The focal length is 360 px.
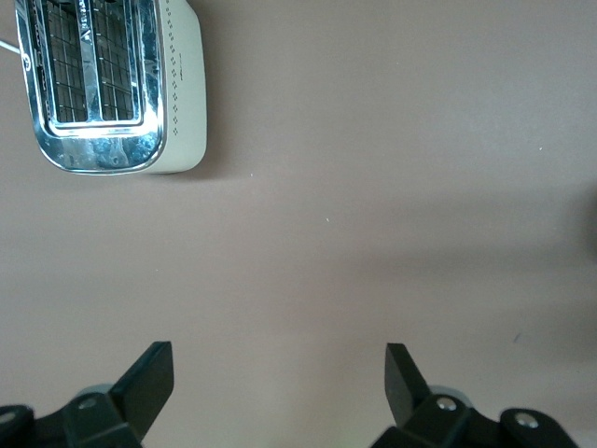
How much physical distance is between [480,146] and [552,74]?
14.3 centimetres

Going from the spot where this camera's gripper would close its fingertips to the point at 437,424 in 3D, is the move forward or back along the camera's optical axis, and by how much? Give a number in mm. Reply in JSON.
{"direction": "back", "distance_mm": 68}

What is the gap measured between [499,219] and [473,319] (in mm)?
169

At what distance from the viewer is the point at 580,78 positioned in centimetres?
53.3

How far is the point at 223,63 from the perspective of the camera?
54.9 centimetres

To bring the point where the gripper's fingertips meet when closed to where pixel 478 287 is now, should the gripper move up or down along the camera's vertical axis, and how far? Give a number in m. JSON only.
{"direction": "down", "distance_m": 0.035}

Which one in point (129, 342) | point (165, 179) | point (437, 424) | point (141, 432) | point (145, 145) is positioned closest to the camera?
point (437, 424)

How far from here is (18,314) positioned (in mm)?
626

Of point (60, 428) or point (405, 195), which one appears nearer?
point (60, 428)

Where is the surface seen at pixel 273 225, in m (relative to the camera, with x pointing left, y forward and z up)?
(0.045, 0.585, 0.004)

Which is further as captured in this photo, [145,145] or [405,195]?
[405,195]

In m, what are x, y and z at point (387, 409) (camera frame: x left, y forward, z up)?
(-0.150, 0.624, -0.315)

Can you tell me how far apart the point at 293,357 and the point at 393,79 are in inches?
18.73

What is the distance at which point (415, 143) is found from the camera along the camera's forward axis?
0.56 metres

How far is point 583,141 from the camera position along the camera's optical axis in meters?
0.55

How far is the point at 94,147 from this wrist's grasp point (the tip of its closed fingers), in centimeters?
35.5

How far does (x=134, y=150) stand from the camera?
0.40 metres

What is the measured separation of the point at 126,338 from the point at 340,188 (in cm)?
45.0

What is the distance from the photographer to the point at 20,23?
1.255ft

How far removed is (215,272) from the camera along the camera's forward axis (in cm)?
60.1

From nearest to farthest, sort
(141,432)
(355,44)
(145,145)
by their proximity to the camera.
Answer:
(141,432)
(145,145)
(355,44)

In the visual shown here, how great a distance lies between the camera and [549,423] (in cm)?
9.5

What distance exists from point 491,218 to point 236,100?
0.44 metres

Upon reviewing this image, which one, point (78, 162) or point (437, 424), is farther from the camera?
point (78, 162)

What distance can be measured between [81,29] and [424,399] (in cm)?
46.4

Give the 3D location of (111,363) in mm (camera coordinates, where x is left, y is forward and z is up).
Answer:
(336, 634, -239)

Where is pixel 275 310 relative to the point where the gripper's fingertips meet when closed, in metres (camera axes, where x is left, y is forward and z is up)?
(0.033, 0.442, -0.076)
